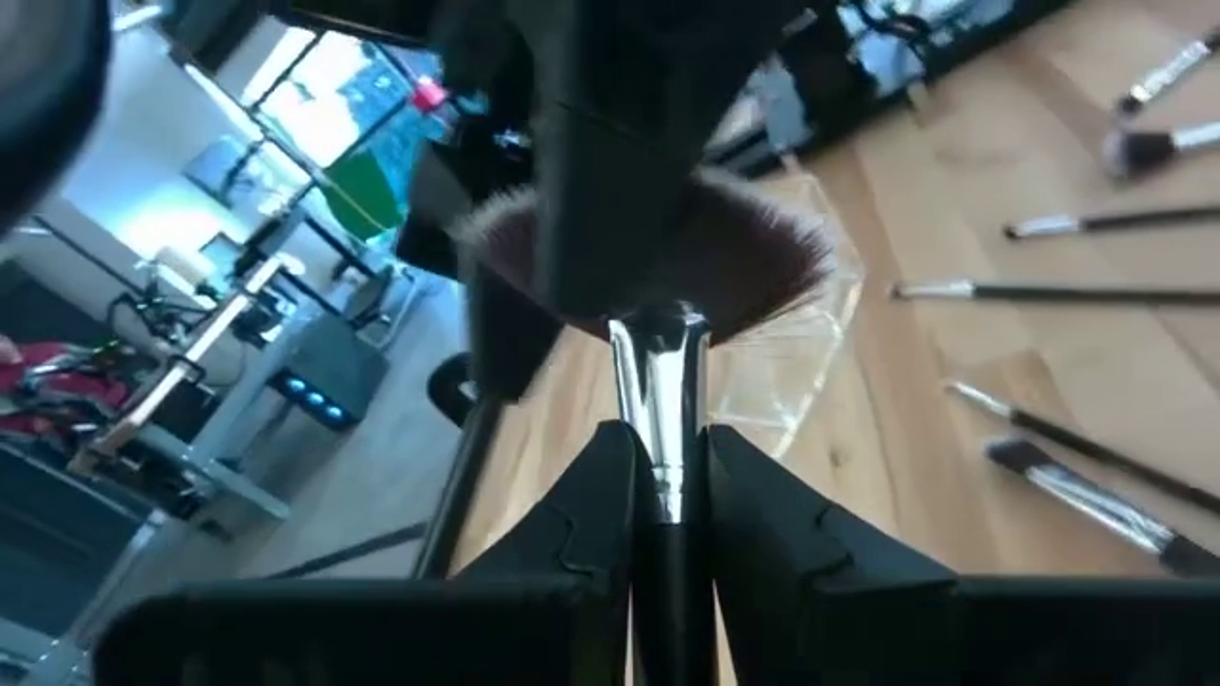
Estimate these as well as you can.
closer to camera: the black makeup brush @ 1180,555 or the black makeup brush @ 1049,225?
The black makeup brush @ 1180,555.
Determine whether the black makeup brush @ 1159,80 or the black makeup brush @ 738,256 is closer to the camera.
The black makeup brush @ 738,256.
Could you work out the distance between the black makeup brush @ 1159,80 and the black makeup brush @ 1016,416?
23.3cm.
